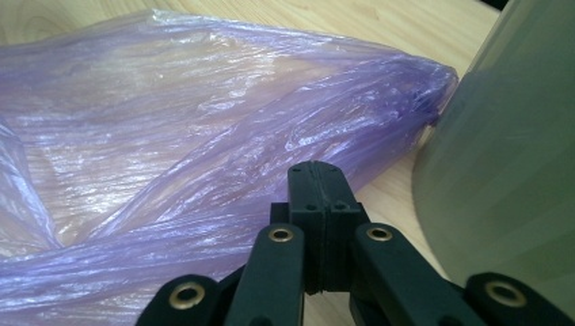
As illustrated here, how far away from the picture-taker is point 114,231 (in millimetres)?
128

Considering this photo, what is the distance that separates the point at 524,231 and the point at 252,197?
0.112m

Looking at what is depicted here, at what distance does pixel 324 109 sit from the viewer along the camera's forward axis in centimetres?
19.7

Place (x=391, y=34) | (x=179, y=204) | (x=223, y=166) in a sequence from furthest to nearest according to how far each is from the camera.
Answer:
(x=391, y=34)
(x=223, y=166)
(x=179, y=204)

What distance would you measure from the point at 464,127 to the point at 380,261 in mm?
99

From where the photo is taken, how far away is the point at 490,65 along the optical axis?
118 mm

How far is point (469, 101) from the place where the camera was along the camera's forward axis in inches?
5.08

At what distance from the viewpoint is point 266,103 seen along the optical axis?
20.2 centimetres

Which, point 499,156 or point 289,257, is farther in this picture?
point 499,156

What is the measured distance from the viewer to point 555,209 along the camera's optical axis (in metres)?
0.095

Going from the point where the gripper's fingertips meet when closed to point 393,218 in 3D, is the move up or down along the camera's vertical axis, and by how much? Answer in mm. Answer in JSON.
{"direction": "down", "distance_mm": 23}

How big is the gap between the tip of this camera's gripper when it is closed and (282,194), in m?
0.045

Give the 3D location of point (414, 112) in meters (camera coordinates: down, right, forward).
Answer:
(-0.031, 0.077, 0.178)

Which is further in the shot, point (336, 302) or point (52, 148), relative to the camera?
point (52, 148)

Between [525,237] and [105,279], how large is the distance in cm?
14.7

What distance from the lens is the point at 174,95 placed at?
196 mm

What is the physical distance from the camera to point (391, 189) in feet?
0.562

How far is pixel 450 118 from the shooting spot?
5.65 inches

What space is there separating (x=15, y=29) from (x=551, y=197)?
1.093 ft

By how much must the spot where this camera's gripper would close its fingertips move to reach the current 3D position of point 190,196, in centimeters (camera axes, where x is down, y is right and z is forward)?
(1.0, -5.6, 3.3)

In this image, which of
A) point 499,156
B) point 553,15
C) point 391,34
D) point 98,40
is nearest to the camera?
point 553,15

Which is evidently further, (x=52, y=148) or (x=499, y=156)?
(x=52, y=148)

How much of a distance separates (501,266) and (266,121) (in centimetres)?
13.8

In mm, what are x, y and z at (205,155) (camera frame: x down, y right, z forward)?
(-4, -46, 167)

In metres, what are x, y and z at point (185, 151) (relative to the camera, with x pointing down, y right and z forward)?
(-0.006, -0.058, 0.167)

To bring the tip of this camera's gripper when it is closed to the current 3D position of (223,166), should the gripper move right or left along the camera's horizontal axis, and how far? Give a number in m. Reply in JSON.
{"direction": "left", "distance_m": 0.044}

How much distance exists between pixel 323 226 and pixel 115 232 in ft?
0.307
